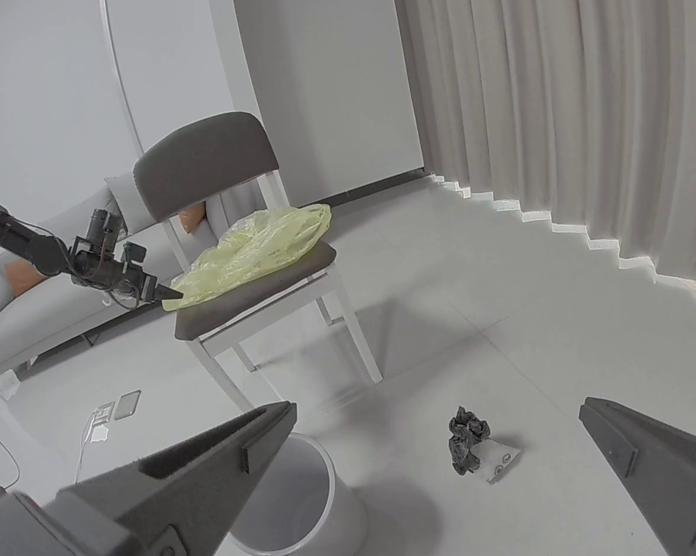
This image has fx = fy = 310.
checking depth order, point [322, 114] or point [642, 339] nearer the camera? Point [642, 339]
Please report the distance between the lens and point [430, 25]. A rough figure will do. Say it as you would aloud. Five feet
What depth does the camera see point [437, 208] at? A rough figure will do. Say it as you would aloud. Six feet
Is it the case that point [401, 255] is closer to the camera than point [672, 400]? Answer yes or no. No
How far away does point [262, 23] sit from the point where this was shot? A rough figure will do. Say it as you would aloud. Six feet
